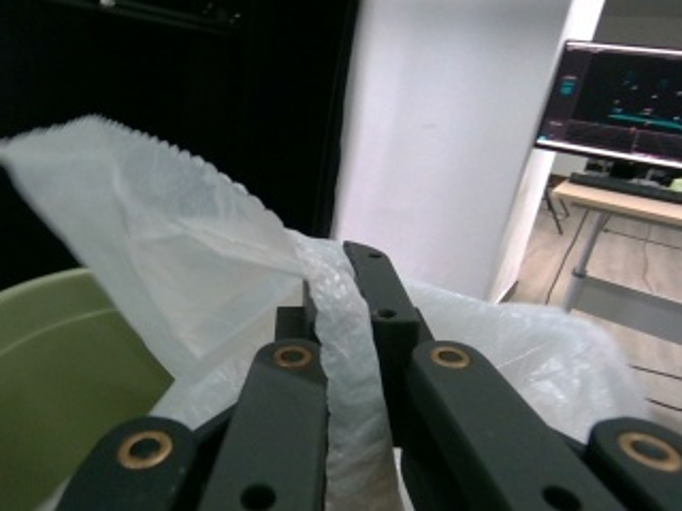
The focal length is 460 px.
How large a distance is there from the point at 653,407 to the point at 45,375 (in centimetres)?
201.8

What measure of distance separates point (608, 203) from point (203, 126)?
1255 mm

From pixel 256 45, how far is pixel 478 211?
1.008 meters

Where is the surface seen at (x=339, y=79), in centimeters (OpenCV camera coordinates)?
(-0.6, -57.3, 151.1)

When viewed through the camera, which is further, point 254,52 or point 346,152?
point 346,152

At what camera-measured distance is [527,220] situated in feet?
7.206

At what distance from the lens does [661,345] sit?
7.264ft

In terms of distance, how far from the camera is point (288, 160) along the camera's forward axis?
1.619 meters

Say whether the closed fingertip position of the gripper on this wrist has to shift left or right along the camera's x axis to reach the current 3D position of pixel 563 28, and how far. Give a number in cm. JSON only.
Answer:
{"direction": "right", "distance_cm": 71.9}

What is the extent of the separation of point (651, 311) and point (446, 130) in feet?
3.135

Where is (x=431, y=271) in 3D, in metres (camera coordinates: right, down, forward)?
(0.370, 0.066, 1.961)

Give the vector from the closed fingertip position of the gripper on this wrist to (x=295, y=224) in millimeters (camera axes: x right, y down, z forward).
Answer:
(-168, -118, 1563)

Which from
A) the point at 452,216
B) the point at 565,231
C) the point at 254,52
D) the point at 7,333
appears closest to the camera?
the point at 7,333

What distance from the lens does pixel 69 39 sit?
3.519 ft

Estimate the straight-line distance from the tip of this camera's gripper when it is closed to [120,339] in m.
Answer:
0.244

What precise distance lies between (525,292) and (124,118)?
2121 mm

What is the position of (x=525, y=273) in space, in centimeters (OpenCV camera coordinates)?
(107.8, 10.7, 282.9)

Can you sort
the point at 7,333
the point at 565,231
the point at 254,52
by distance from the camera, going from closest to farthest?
the point at 7,333
the point at 254,52
the point at 565,231

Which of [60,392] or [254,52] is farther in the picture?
[254,52]

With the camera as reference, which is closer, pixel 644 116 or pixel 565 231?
pixel 644 116

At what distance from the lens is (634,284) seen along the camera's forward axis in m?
2.938

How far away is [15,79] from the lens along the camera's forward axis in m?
1.009

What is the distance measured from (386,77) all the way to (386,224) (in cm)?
59.0

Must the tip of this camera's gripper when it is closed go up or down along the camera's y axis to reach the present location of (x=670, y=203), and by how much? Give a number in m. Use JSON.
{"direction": "up", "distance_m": 0.160}

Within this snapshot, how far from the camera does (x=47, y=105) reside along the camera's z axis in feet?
3.573

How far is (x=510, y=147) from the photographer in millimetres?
1721

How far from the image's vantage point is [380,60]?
1.828 metres
